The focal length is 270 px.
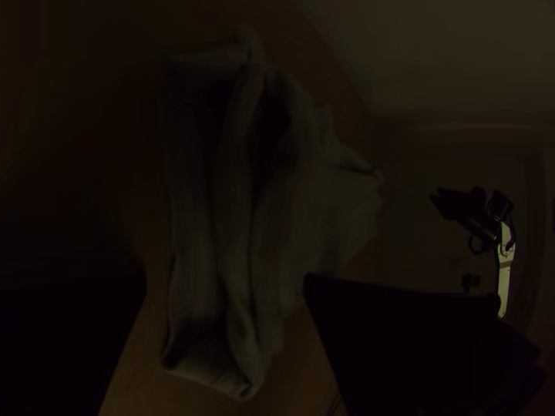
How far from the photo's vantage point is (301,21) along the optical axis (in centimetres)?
30.8

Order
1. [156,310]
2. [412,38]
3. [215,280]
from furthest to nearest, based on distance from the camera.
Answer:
1. [412,38]
2. [215,280]
3. [156,310]

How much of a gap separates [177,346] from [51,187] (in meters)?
0.10

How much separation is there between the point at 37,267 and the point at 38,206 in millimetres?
22

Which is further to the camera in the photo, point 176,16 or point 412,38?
point 412,38

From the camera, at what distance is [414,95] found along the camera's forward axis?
73.4cm

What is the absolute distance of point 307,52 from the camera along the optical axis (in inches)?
11.96

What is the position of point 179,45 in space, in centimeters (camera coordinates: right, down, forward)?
(-5.0, -9.2, 12.1)

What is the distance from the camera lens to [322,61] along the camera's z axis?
14.36 inches

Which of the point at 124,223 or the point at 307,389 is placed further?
the point at 307,389

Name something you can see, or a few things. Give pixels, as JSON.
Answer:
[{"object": "t-shirt", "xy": [273, 200]}]

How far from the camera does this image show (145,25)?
0.10 m

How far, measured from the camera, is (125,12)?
0.287ft

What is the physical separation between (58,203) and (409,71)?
0.77 meters

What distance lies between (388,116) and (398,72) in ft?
1.27

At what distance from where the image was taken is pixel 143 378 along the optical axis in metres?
0.10

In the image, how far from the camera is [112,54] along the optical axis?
0.281ft

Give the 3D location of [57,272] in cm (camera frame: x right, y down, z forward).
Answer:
(-7.5, 2.3, 6.8)
